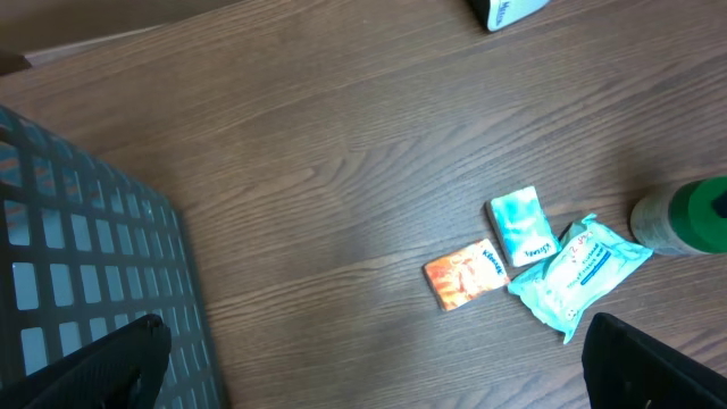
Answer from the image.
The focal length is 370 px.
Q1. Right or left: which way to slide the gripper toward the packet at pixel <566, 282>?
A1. right

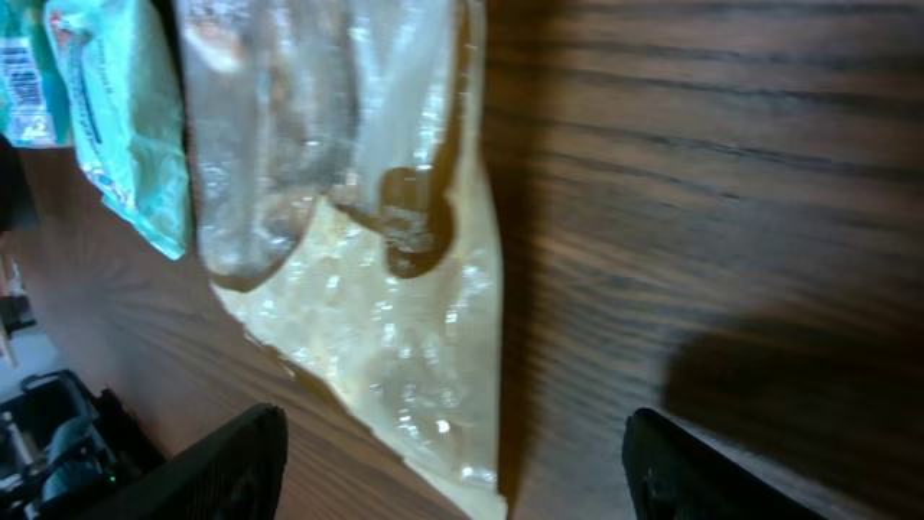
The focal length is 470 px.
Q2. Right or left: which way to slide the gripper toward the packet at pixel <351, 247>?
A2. left

